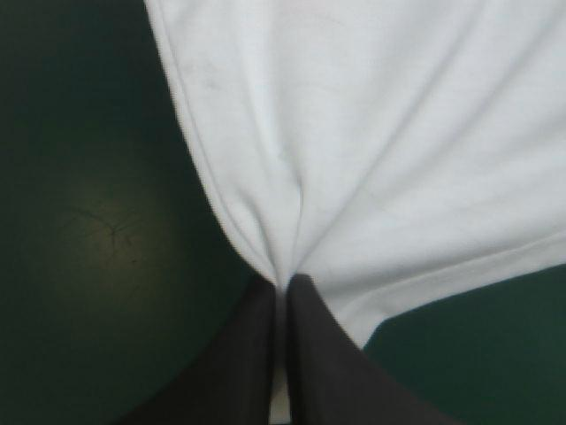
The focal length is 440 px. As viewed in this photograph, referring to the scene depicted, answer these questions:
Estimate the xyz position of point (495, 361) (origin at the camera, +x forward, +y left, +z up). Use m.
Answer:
(0.237, -0.116, -0.092)

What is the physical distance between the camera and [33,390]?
23.8 cm

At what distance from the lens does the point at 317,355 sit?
0.078 m

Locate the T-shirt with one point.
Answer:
[371, 150]

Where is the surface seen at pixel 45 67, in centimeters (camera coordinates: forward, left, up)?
(21.2, 11.2, 5.9)

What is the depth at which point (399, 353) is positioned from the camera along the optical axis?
235 millimetres

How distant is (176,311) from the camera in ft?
0.763

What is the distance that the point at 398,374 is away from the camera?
236 mm

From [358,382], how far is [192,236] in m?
0.168

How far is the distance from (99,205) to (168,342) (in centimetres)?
8.1

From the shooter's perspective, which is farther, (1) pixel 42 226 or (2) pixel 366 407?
(1) pixel 42 226

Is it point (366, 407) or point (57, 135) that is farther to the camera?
point (57, 135)

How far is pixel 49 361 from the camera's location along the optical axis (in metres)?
0.235

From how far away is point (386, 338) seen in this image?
0.233 metres

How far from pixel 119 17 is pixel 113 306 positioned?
0.145 metres

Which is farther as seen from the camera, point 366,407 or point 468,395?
point 468,395

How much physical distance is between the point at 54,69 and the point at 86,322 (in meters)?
0.129

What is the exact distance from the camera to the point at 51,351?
234mm
